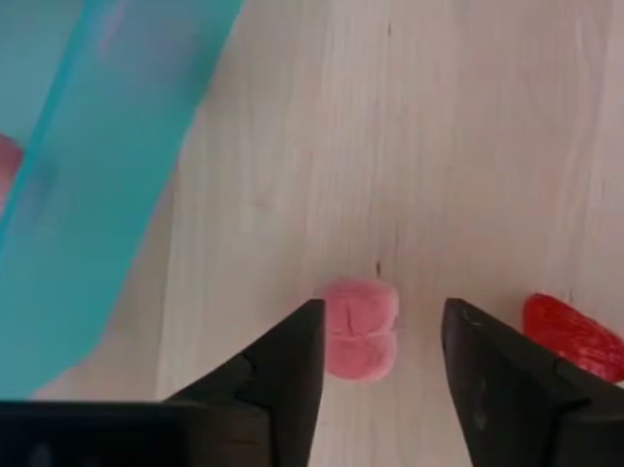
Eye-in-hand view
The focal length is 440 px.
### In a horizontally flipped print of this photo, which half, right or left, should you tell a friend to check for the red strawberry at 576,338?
left

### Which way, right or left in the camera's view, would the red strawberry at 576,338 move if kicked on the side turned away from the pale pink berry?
left

